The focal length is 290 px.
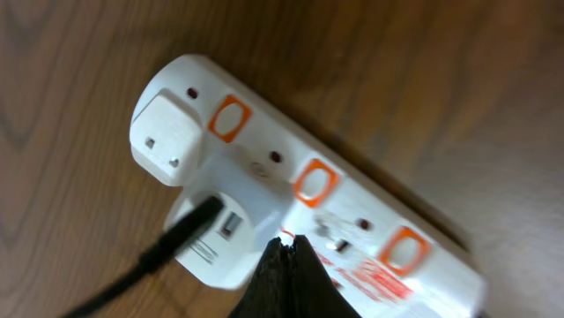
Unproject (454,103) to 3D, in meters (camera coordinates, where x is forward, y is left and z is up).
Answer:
(0.132, -0.082, 0.025)

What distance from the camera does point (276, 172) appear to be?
0.472ft

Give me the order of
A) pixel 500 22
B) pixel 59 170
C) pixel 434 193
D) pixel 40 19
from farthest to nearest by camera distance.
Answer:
pixel 59 170
pixel 40 19
pixel 434 193
pixel 500 22

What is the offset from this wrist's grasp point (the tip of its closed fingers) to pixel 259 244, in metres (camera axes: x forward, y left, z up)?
(0.033, 0.009, -0.004)

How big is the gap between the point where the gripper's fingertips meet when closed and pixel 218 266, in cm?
5.3

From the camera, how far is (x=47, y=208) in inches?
10.44

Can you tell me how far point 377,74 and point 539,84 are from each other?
0.066 meters

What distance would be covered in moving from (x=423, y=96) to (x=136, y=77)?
172mm

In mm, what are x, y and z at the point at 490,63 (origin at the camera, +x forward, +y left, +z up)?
(123, -92, 41)

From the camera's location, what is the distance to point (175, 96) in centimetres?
15.4

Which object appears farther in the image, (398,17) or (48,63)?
(48,63)

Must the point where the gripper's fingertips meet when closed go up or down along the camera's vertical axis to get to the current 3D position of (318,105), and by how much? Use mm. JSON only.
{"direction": "up", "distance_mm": 63}

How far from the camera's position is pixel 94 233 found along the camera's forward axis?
25.4cm

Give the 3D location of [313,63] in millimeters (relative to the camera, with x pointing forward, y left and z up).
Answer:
(148, -18, 49)

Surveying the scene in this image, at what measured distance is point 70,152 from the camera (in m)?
0.231

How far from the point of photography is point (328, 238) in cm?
14.7

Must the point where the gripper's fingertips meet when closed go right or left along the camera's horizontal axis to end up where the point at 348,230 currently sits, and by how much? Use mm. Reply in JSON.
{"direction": "right", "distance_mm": 34}

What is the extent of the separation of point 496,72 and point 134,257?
280mm

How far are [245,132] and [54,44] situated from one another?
165 mm

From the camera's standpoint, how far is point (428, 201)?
0.150m

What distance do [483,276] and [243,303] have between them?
15.0 cm

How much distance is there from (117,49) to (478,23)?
0.201 metres

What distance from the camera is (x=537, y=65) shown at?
0.388ft

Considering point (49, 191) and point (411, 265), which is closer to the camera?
point (411, 265)

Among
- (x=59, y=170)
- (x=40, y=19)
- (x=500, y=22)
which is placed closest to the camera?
(x=500, y=22)

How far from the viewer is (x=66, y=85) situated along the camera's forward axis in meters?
0.209

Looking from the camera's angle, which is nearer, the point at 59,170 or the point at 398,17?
the point at 398,17
